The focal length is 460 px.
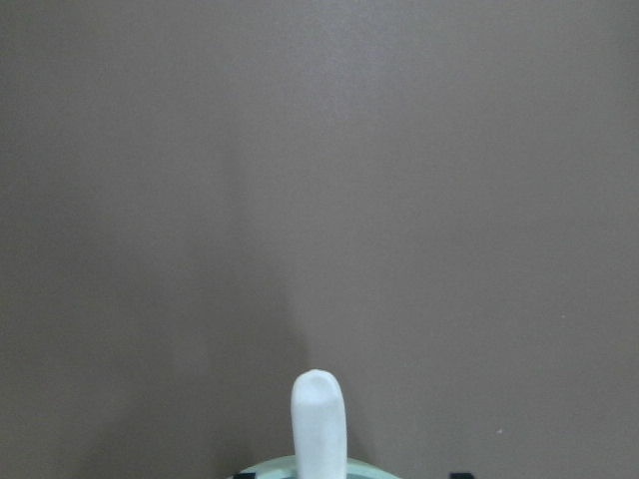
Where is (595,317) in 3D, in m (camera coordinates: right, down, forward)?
(0.152, 0.042, 0.255)

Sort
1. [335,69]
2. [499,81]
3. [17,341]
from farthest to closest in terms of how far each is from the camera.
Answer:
[499,81] → [335,69] → [17,341]

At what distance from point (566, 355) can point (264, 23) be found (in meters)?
0.233

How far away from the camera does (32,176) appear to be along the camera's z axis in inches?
7.83

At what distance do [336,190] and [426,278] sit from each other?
64 mm

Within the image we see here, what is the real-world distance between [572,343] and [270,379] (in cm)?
16.4

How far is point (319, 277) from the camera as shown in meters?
0.223

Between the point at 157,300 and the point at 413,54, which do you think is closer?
the point at 157,300

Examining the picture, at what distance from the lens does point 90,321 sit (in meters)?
0.200

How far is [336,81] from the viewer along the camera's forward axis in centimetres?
23.2

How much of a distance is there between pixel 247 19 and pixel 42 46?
92 millimetres

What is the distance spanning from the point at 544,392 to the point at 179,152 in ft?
0.727

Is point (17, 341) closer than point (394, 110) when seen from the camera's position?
Yes

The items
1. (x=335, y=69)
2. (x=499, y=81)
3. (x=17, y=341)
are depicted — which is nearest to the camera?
(x=17, y=341)

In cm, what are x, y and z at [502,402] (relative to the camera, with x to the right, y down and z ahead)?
(9.4, 8.3, 23.9)

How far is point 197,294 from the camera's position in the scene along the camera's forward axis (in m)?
0.210

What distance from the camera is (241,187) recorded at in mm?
218

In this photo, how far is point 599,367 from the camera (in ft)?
0.831

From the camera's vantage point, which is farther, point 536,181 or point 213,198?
point 536,181

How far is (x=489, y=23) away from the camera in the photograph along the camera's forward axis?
25.3 centimetres

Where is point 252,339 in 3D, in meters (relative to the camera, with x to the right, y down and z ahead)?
(-0.031, 0.045, 0.214)

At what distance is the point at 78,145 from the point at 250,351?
0.391 ft

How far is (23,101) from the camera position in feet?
0.656
